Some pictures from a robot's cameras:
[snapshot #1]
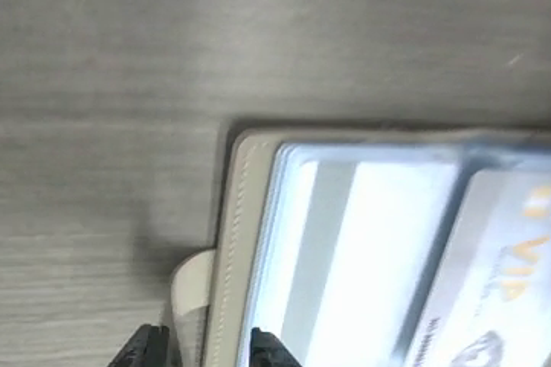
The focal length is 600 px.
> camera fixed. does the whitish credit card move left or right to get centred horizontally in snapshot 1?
left
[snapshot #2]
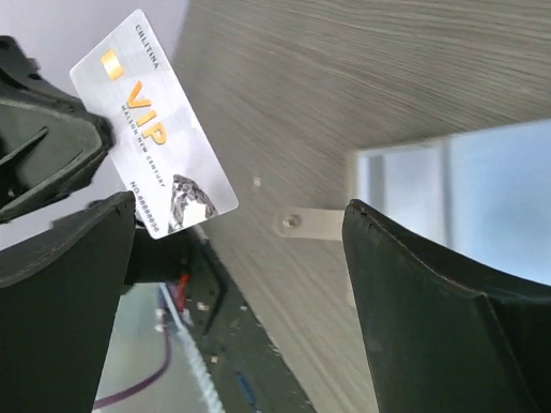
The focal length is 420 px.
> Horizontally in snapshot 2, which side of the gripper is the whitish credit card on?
left
